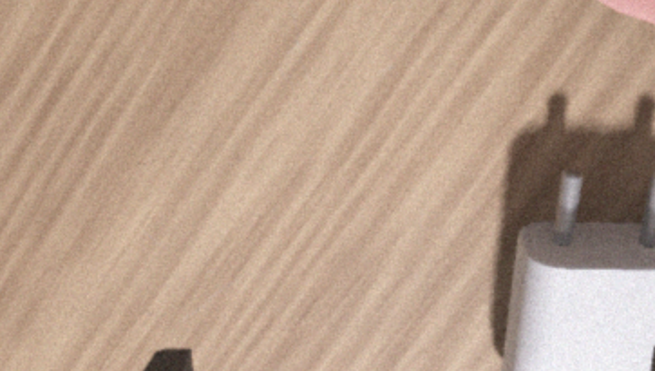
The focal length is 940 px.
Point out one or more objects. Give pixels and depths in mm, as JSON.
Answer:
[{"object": "plug", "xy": [592, 313], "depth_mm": 195}]

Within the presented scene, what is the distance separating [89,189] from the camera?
0.676ft

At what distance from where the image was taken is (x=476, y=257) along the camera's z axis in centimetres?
21.3

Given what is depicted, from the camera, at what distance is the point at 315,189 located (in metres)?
0.206

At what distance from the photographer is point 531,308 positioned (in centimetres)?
19.7

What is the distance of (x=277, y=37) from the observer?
19.2 cm

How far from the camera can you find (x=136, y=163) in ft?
0.668

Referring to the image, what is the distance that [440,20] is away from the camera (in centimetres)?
19.0

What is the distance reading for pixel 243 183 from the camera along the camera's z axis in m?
0.205
